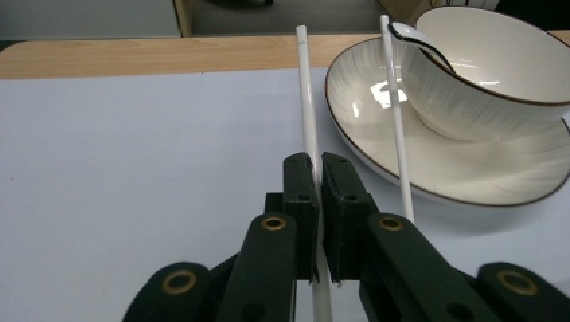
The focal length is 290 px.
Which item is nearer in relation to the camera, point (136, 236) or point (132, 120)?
point (136, 236)

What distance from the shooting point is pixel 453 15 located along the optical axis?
223mm

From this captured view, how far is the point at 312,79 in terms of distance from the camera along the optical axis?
272mm

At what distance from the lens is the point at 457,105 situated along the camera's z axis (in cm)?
17.7

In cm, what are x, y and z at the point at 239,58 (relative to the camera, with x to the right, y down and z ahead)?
(-5.0, -11.3, 31.9)

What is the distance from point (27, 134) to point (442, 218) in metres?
0.298

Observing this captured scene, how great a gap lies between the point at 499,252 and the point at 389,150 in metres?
0.093

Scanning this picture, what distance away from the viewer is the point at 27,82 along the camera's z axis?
242 mm

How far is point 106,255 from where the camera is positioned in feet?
0.534

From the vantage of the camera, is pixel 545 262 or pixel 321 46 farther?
pixel 321 46

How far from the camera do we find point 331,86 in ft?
0.748

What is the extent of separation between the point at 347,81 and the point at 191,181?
0.150 metres

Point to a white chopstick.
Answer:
(307, 101)

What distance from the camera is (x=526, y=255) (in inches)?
7.14

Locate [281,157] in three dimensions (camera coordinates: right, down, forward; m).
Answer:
(-0.003, -0.003, 0.214)

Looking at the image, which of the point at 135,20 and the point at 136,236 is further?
the point at 135,20

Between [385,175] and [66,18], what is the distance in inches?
56.29

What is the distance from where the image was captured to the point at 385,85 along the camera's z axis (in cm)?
25.8
